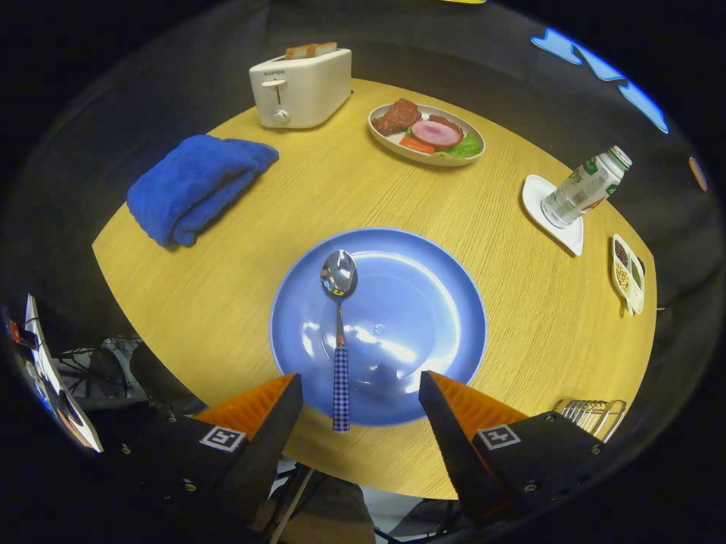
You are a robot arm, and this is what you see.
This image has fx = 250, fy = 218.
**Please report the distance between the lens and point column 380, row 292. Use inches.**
About 9.5 in.

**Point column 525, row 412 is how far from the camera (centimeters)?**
It's 19.7 cm away.

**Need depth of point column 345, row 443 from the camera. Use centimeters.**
I'd estimate 18.2 cm.

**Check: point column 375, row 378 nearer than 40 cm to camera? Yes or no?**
yes

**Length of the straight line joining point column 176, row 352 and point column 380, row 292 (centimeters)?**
It comes to 24.1 cm.

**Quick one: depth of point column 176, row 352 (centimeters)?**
Point column 176, row 352 sits about 20.4 cm away.

